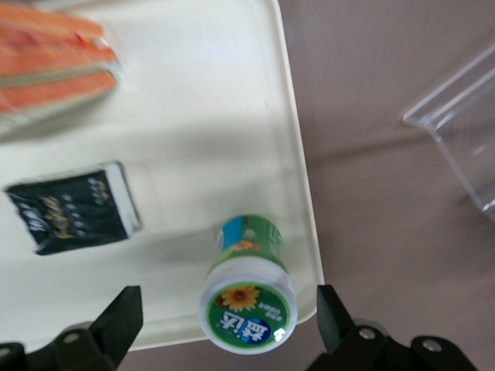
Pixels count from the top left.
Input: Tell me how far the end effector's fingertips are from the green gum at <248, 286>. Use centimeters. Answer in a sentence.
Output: The straight-line distance between the gripper tips and the green gum at <248, 286> is 0.9 centimeters.
